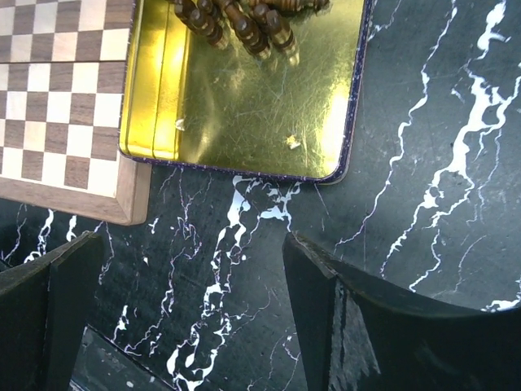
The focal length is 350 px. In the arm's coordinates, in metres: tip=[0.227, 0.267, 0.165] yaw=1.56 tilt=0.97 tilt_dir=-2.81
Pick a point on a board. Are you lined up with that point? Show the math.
Board: pixel (32, 110)
Spot straight below the gripper: (278, 224)
Gap right in the image ≈ -0.244 m
Gap up in the image ≈ 0.114 m
Image right, in the arm's axes = (cos(yaw), sin(yaw)) = (cos(1.56), sin(1.56)) = (0.011, 1.000)
Image up, in the arm's axes = (-sin(yaw), cos(yaw)) = (-1.000, 0.011)
Move = gap right * image right + gap up * image up = -0.244 * (0.011, 1.000) + 0.114 * (-1.000, 0.011) = (-0.117, -0.243) m
Target = tip + move = (0.227, 0.267) + (-0.117, -0.243) = (0.110, 0.024) m
Length of the move = sqrt((-0.117)^2 + (-0.243)^2) = 0.270 m
Lined up (within 0.02 m)? 0.270 >= 0.02, so no
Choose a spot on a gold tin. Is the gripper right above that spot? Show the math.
Gold tin: pixel (229, 112)
Spot straight below the gripper: (278, 224)
Gap right in the image ≈ -0.038 m
Gap up in the image ≈ 0.094 m
Image right, in the arm's axes = (cos(yaw), sin(yaw)) = (cos(1.56), sin(1.56)) = (0.011, 1.000)
Image up, in the arm's axes = (-sin(yaw), cos(yaw)) = (-1.000, 0.011)
Move = gap right * image right + gap up * image up = -0.038 * (0.011, 1.000) + 0.094 * (-1.000, 0.011) = (-0.094, -0.037) m
Target = tip + move = (0.227, 0.267) + (-0.094, -0.037) = (0.133, 0.230) m
Length of the move = sqrt((-0.094)^2 + (-0.037)^2) = 0.101 m
Lined up (within 0.02 m)? 0.101 >= 0.02, so no
